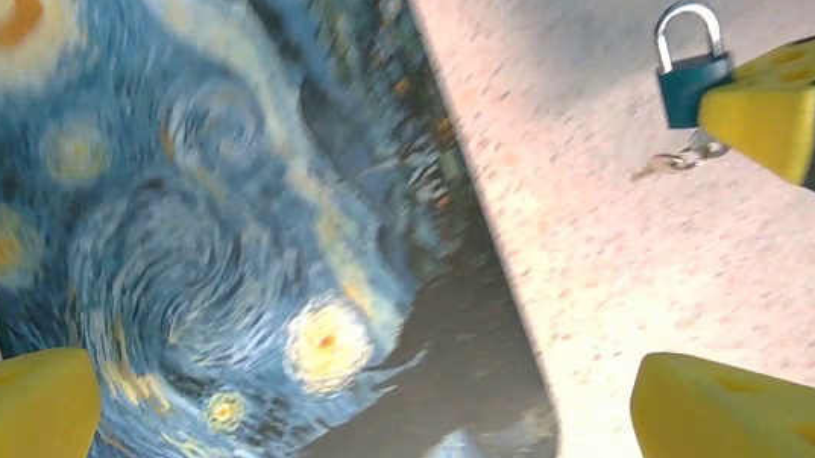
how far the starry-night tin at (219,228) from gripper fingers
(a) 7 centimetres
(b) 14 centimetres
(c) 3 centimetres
a

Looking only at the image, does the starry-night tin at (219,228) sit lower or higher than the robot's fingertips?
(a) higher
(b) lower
a

